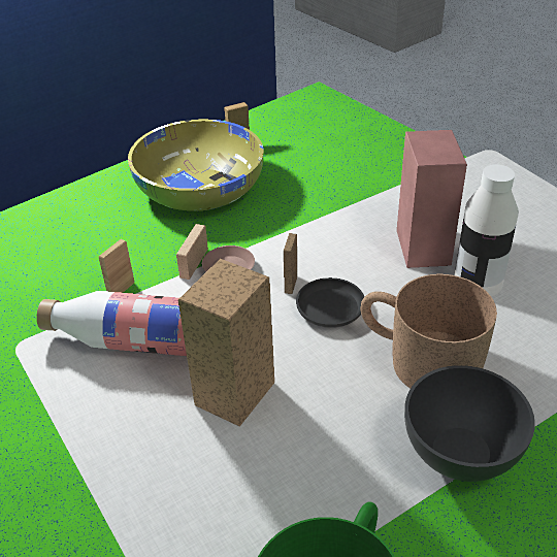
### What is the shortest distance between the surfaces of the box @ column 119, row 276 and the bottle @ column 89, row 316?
0.029 metres

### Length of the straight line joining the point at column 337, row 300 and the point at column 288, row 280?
0.056 metres

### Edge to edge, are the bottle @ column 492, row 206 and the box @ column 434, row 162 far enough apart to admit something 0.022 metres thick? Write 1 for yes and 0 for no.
0

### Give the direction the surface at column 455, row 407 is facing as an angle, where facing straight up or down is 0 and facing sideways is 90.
52 degrees

